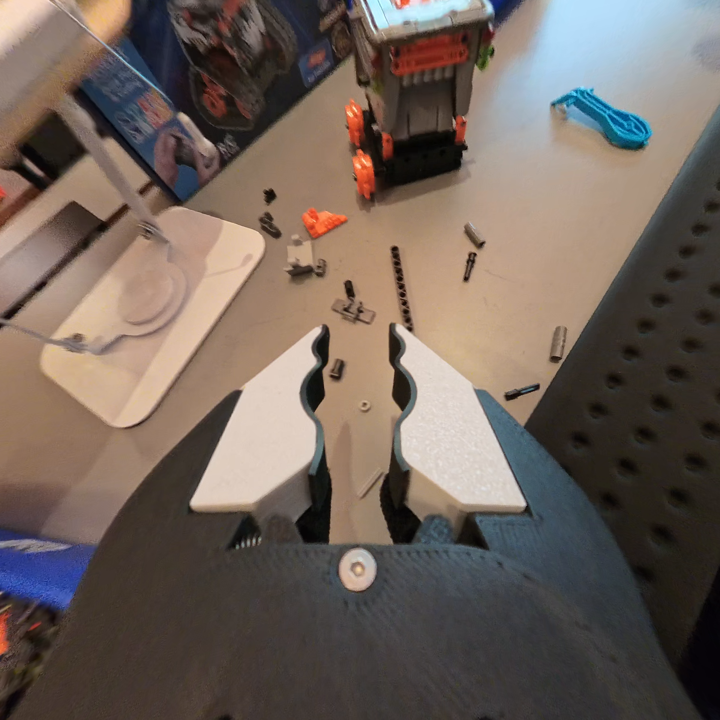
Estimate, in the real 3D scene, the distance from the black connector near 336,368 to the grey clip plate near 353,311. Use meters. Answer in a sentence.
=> distance from the black connector near 336,368 to the grey clip plate near 353,311 is roughly 0.052 m
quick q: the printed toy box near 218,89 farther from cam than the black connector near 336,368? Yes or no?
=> yes
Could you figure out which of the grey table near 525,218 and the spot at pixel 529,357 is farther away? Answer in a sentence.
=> Of the grey table near 525,218 and the spot at pixel 529,357, the more distant from the viewpoint is the grey table near 525,218.
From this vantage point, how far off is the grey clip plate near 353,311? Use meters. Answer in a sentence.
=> Measured from the camera, the grey clip plate near 353,311 is 0.246 m away.
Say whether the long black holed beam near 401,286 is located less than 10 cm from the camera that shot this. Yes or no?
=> no
